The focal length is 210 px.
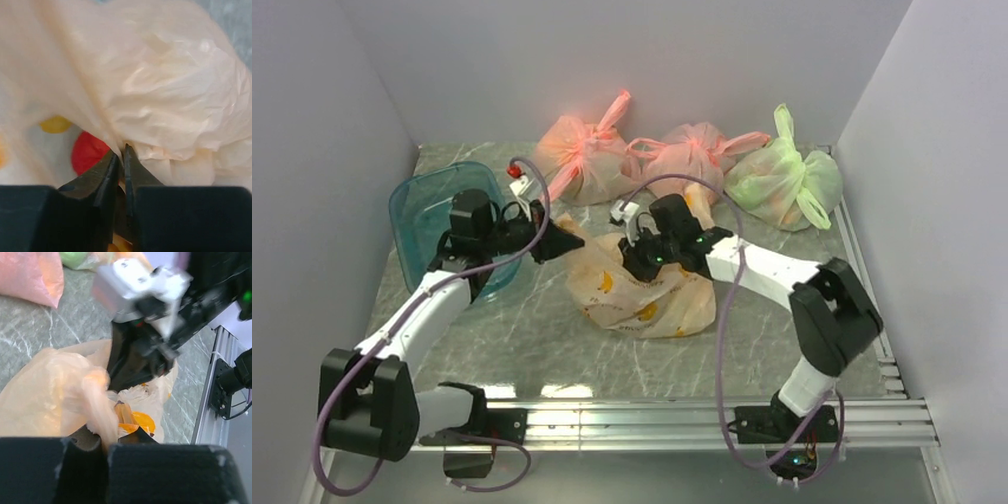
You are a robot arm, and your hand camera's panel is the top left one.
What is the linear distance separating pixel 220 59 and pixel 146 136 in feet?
0.255

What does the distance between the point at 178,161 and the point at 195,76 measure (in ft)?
0.200

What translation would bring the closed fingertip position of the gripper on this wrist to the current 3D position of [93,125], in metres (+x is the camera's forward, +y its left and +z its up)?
(0.007, 0.022, 0.018)

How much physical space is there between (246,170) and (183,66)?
0.362 feet

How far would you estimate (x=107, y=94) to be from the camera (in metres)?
0.153

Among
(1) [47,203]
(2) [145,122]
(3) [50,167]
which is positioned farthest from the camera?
(3) [50,167]

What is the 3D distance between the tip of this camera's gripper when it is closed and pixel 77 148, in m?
0.068

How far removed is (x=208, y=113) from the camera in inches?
5.60

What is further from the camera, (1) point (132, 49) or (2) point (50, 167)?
(2) point (50, 167)

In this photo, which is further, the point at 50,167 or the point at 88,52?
the point at 50,167

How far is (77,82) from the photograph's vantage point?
0.164 meters

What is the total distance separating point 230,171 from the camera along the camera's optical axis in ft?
0.575

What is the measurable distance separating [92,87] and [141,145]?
58 mm

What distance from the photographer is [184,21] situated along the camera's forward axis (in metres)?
0.166

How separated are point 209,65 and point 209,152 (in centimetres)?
6.4

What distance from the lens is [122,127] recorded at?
14.8 cm

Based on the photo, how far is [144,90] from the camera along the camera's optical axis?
0.148 m

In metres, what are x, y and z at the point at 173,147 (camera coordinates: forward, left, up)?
(0.141, -0.033, -0.015)

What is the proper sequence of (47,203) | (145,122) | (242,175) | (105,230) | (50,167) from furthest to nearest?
(50,167)
(242,175)
(145,122)
(105,230)
(47,203)

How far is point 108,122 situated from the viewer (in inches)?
6.00

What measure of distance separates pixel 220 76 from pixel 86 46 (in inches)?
4.06

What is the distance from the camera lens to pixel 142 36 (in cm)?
16.6

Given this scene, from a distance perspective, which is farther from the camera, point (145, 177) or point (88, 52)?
point (88, 52)

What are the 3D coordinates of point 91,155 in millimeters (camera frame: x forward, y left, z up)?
(193, 32, -28)

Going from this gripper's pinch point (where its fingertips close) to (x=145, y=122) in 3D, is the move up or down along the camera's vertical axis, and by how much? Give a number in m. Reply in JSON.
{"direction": "up", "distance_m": 0.020}

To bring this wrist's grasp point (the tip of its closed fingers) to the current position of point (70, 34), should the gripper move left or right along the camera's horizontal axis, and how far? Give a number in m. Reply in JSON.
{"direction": "left", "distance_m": 0.041}

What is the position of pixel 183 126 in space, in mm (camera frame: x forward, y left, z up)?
(143, -40, 0)
